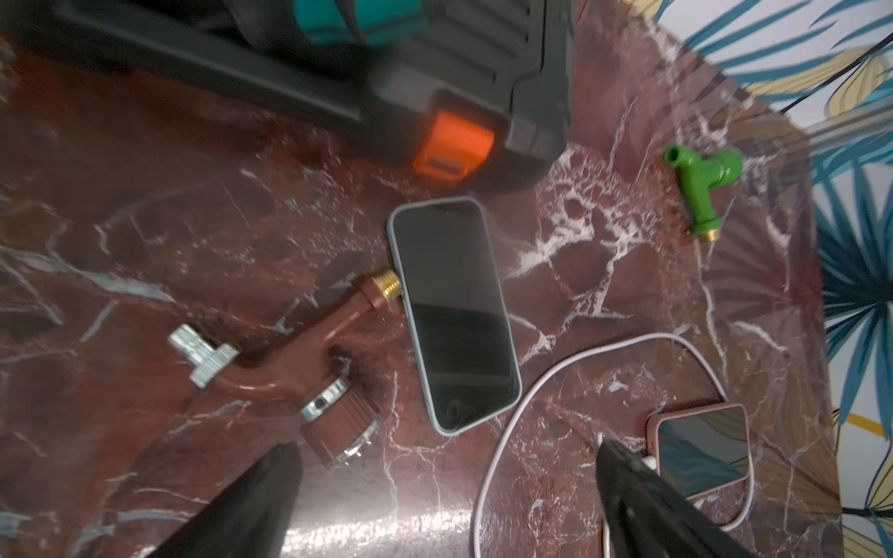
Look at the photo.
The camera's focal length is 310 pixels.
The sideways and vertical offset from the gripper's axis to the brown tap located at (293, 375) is 80 millimetres to the left and 29 millimetres down.
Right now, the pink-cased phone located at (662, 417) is 308 millimetres from the gripper tips.
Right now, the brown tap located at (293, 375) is 106 millimetres from the gripper tips.
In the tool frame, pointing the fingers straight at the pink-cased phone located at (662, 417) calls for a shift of 211 millimetres to the right and 164 millimetres down.
